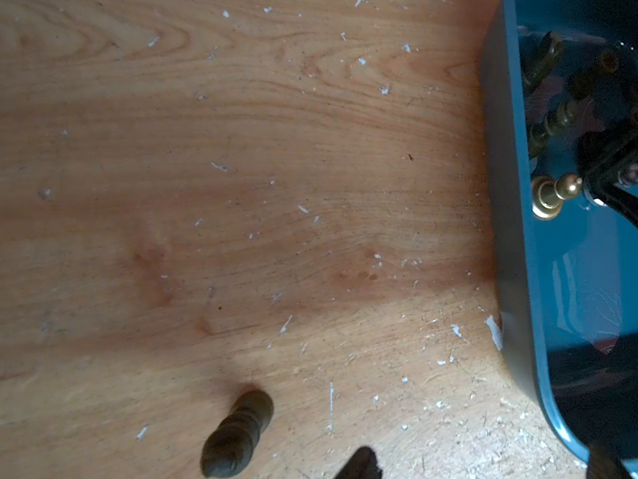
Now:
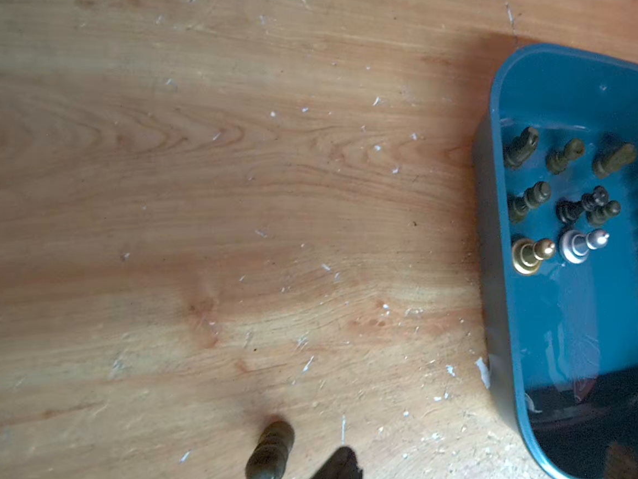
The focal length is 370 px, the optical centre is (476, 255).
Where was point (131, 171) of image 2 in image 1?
[43, 84]
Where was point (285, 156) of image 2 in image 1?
[245, 69]
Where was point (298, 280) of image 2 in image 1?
[268, 224]
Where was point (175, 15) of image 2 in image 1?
out of view
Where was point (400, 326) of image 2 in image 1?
[396, 279]
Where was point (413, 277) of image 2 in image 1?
[410, 221]
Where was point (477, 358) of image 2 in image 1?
[487, 316]
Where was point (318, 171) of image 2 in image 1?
[288, 90]
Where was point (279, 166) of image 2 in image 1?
[238, 83]
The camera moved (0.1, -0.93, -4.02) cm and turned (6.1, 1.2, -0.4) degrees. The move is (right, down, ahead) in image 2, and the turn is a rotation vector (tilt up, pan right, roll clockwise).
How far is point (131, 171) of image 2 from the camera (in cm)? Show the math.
In image 1: (43, 84)
Lens distortion: small, but non-square pixels can throw off triangulation
Depth ≈ 19.5 cm
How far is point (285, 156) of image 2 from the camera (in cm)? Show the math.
In image 1: (245, 69)
Lens distortion: small, but non-square pixels can throw off triangulation
Depth ≈ 22.5 cm
